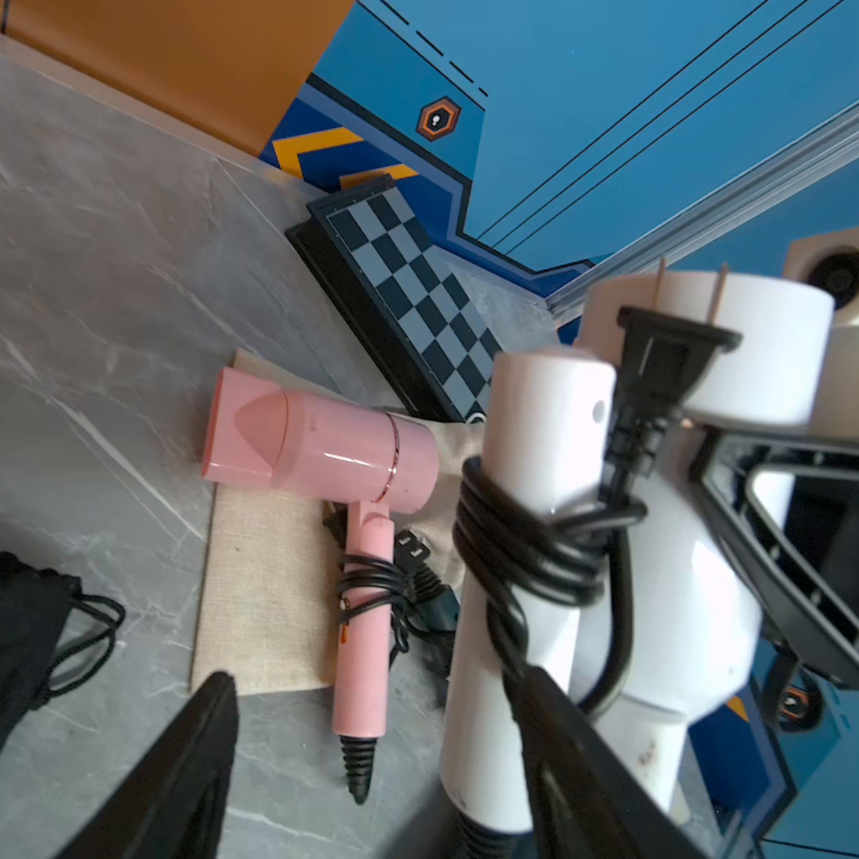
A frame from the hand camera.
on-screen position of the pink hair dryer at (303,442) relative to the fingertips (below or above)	above
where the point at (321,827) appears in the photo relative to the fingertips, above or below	below
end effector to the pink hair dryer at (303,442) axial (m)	0.196
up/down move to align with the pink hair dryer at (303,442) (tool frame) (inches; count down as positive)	2.2
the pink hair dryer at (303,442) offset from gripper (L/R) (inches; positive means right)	-1.9
